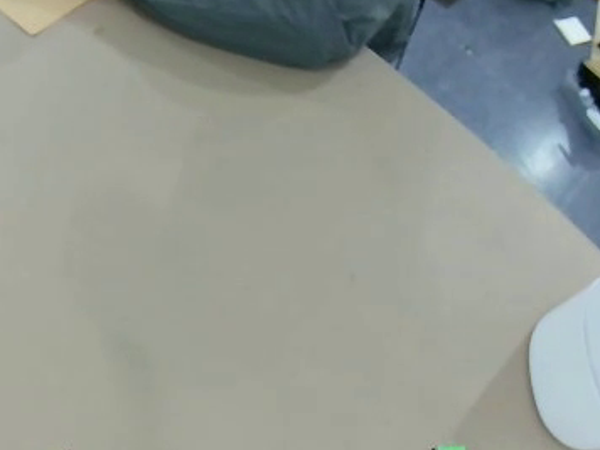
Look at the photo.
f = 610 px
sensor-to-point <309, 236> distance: 51.3 cm
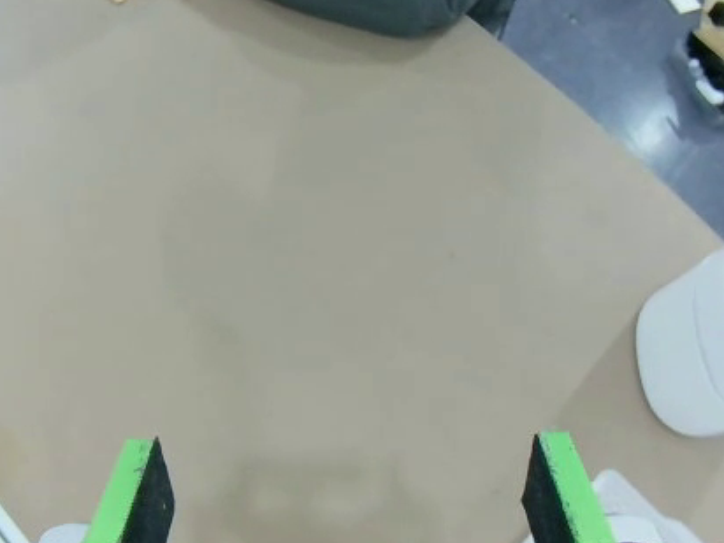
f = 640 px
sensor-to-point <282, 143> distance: 52.1 cm
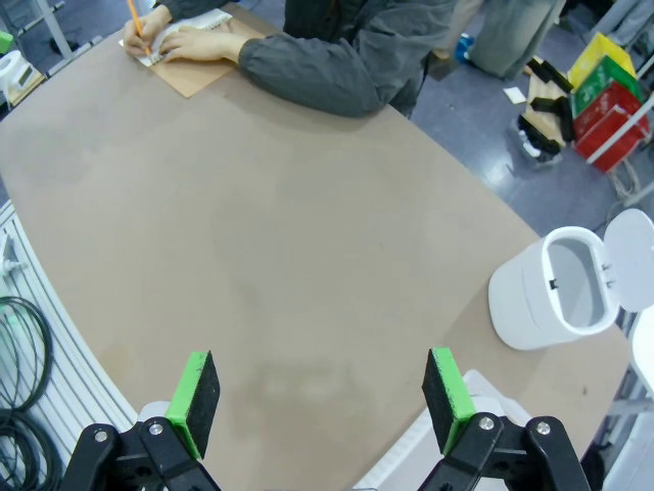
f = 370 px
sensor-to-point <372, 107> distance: 54.8 cm
